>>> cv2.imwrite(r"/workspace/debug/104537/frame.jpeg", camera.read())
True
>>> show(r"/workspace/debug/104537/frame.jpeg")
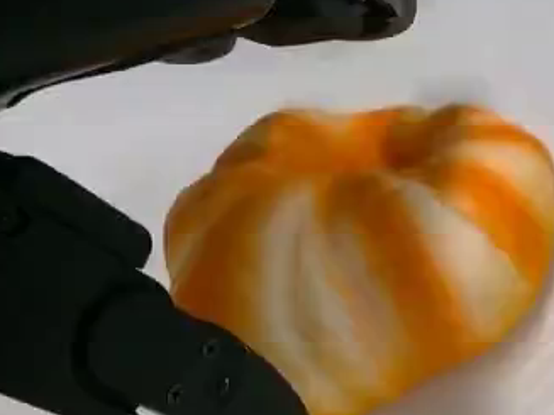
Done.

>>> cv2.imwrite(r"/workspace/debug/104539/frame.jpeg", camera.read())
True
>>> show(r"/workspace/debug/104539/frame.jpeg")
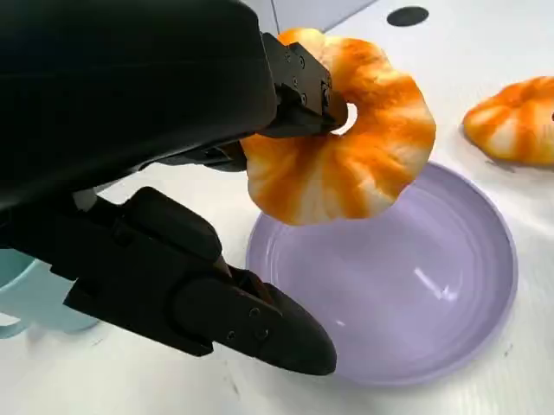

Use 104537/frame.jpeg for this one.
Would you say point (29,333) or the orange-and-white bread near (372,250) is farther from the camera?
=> The orange-and-white bread near (372,250).
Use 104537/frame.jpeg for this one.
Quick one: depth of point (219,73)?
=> Approximately 30.3 cm.
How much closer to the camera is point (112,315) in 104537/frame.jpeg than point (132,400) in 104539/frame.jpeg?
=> 17.2 cm.
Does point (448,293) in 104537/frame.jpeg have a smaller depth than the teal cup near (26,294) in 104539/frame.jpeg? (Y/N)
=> Y.
